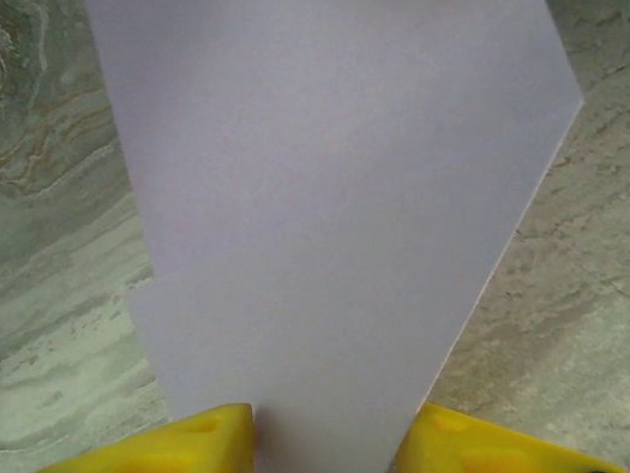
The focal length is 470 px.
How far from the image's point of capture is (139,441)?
73mm

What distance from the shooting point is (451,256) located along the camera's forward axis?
0.343 feet

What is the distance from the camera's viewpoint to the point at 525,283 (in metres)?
0.106

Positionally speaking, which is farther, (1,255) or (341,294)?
(1,255)

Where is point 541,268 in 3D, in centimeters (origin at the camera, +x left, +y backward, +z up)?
(-5.1, -10.6, -0.7)

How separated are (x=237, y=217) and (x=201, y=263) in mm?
15

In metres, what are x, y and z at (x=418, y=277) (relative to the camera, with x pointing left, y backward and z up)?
(-0.023, -0.103, -0.009)

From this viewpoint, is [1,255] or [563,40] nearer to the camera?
[563,40]

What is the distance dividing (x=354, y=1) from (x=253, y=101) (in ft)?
0.112

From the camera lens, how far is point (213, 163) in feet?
0.395

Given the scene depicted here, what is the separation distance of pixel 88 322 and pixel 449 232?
0.317 feet

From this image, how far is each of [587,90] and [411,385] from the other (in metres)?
0.078

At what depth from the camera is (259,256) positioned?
0.372ft

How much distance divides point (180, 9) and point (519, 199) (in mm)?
99

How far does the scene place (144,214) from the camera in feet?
0.413

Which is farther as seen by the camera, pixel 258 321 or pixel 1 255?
pixel 1 255

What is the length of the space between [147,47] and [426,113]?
7.7cm

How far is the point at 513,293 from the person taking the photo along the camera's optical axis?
10.7 centimetres

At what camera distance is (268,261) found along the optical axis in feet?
0.369

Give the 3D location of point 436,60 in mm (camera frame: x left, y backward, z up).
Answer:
(-28, -110, 41)

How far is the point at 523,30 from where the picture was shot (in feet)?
0.358
